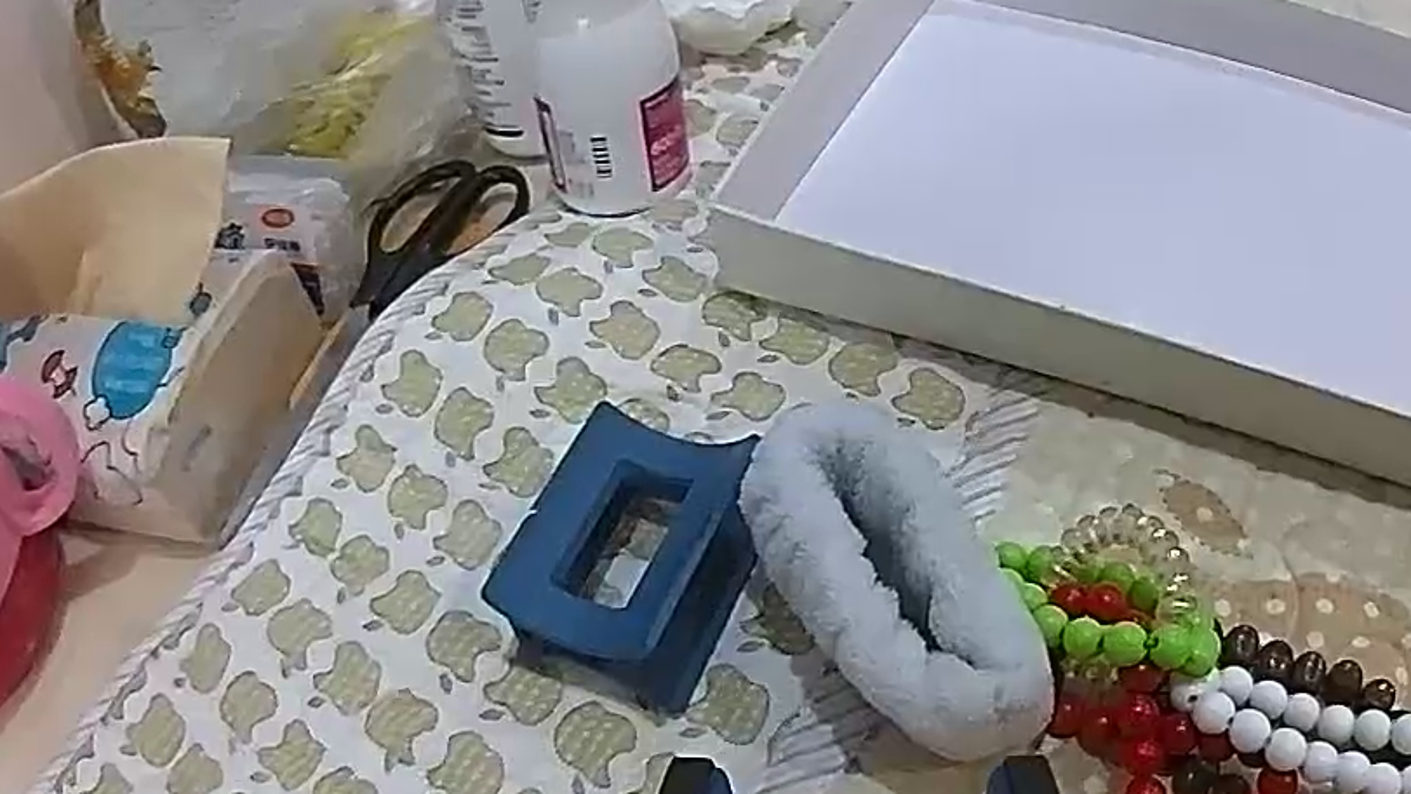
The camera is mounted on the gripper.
If this photo were flipped left to right, which half would the part of the shallow white box at (x=1330, y=237) appear in, left or right?

left

A point further along the ray from the grey fluffy scrunchie past the blue clip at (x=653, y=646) lies on which side of the blue clip, right or left?

left

To push the grey fluffy scrunchie toward the blue clip, should I put my hand on the right or left side of the grey fluffy scrunchie, as seen from the camera?

right

Is a leftward sweep from the image centre the one that risks meeting the shallow white box at (x=1330, y=237)?

no

